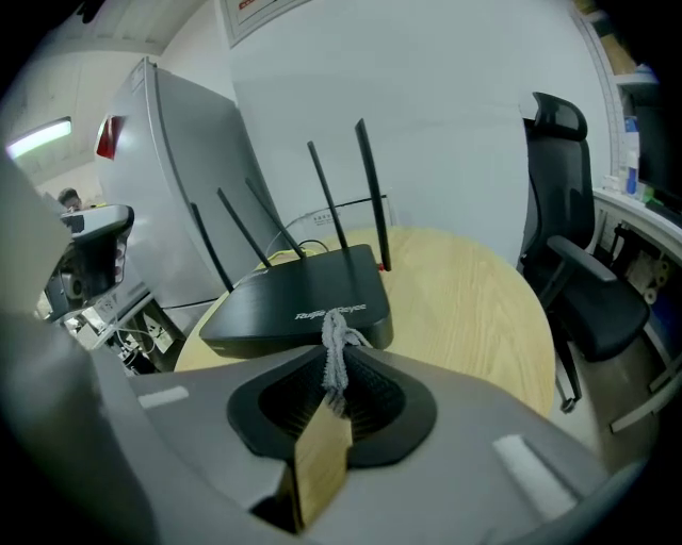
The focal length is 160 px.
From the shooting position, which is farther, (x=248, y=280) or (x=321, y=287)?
(x=248, y=280)

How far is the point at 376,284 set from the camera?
0.519 ft

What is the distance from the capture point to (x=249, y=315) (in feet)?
0.557

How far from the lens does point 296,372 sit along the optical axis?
0.071m

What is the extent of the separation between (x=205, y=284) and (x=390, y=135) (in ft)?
2.158

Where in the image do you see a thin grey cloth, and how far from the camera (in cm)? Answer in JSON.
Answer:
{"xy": [336, 343], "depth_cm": 10.4}

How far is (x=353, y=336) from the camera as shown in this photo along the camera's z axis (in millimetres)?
113

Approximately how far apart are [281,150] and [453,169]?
0.511m

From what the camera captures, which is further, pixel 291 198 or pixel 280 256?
pixel 291 198

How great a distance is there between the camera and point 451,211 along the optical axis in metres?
0.399

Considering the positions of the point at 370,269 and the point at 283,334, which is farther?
the point at 370,269

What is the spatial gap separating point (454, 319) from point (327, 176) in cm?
47.8

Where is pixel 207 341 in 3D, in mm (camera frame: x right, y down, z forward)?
(-164, 89, 153)

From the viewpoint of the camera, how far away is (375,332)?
0.121m

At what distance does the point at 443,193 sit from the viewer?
38.0 cm

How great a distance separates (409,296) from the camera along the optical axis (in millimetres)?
189

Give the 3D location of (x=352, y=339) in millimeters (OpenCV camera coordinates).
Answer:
(8, 51, 111)

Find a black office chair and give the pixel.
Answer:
(582, 267)

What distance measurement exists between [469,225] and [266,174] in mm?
682
